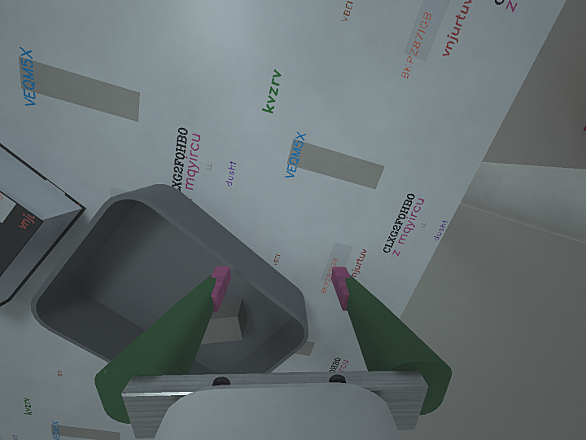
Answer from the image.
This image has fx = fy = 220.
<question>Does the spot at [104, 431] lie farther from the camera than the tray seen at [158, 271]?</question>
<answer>Yes.</answer>
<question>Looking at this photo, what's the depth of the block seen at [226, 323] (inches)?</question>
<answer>Looks like 7.2 inches.</answer>
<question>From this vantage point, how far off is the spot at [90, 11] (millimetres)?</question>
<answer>Somewhere near 137 millimetres.</answer>
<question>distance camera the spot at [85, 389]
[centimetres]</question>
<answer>Its depth is about 23.7 centimetres.</answer>
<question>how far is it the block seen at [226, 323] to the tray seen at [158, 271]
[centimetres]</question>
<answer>roughly 7.6 centimetres</answer>
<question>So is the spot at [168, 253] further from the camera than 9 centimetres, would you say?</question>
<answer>Yes.</answer>
